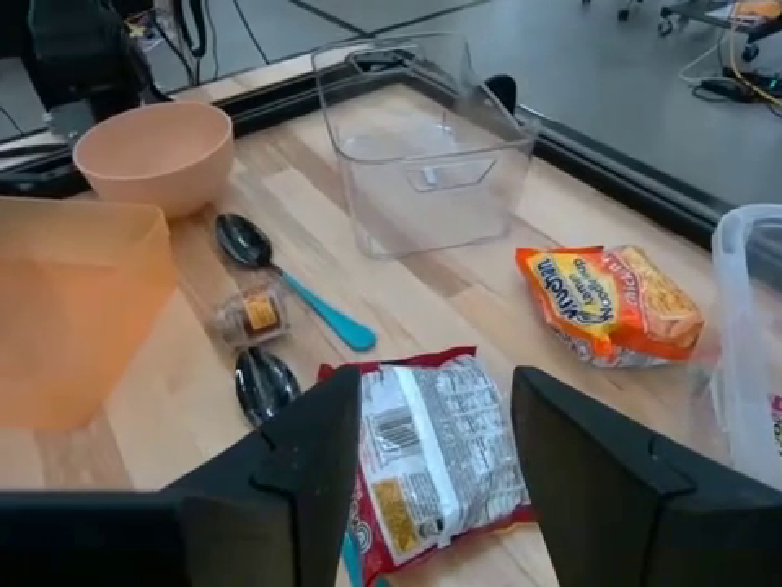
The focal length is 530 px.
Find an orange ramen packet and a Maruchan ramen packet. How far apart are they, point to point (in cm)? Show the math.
Orange ramen packet: pixel (621, 312), depth ≈ 36.3 cm
Maruchan ramen packet: pixel (440, 486), depth ≈ 29.0 cm
Gap across the image ≈ 16.1 cm
Depth gap = 36.3 - 29.0 = 7.3 cm
Total distance = √(gap across the image² + depth gap²) = √(16.1² + 7.3²) = 17.7 cm
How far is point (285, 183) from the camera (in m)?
0.58
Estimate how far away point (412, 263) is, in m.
0.48
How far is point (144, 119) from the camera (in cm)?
55.5
